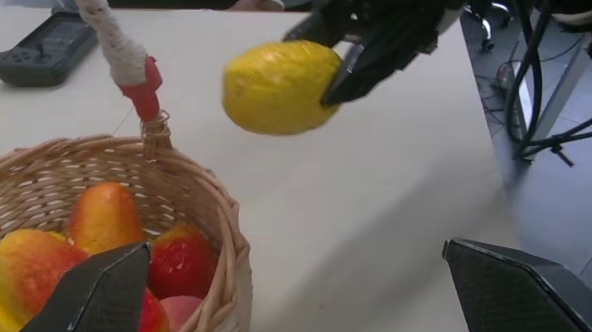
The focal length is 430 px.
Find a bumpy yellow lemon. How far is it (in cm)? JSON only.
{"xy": [275, 85], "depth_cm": 20.7}
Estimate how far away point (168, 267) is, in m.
0.264
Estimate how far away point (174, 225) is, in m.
0.302
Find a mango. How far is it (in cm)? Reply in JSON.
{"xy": [105, 222], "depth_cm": 26.2}
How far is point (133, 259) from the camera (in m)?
0.091
